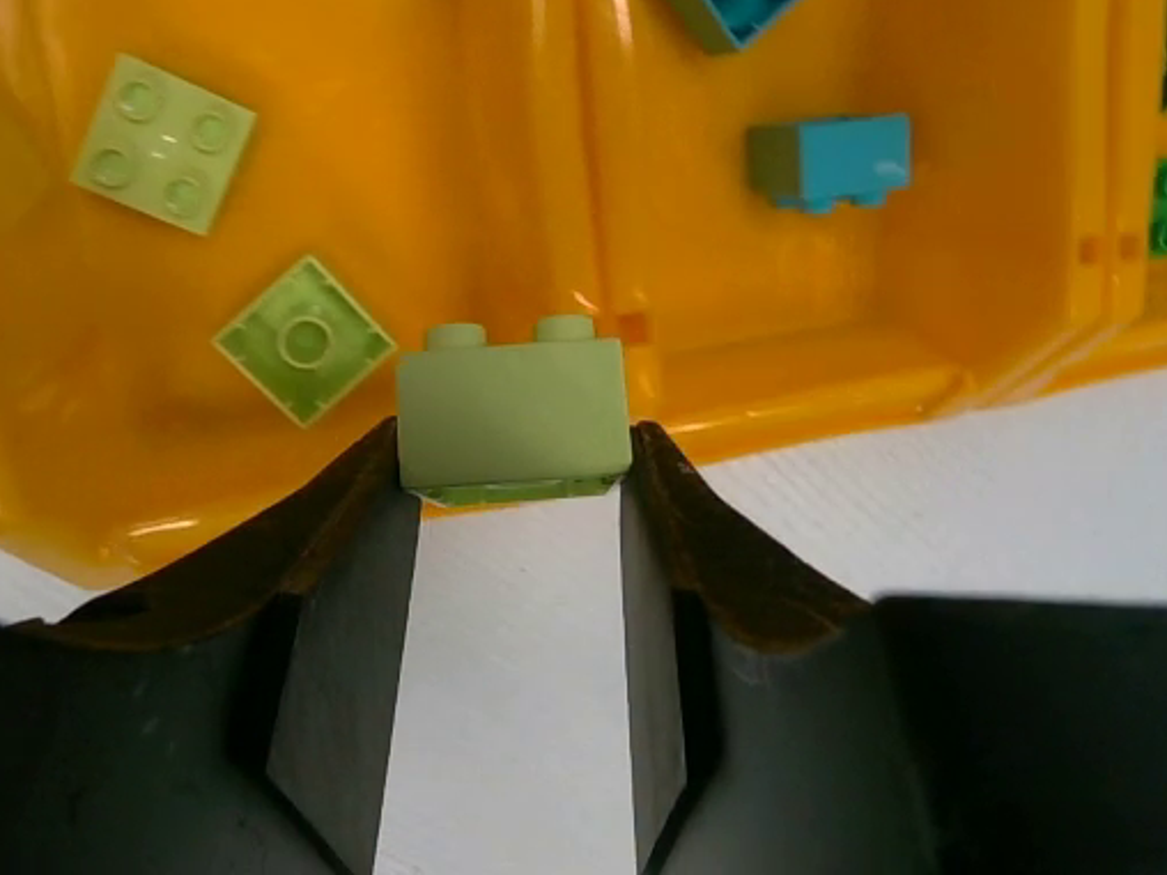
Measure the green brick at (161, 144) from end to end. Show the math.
Real size ≈ 3.2 cm
Endpoints: (95, 118), (234, 173)
Size in the image = √((234 − 95)² + (173 − 118)²) = 149 px
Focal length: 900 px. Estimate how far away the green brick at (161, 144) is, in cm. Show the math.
Distance from the camera = focal length × real size ÷ size in the image = 900 × 3.2 ÷ 149 = 19.3 cm
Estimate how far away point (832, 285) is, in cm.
27.2
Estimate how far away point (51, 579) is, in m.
0.237
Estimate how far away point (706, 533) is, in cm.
9.5
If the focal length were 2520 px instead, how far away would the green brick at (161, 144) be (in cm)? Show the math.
Distance from the camera = focal length × real size ÷ size in the image = 2520 × 3.2 ÷ 149 = 54.1 cm
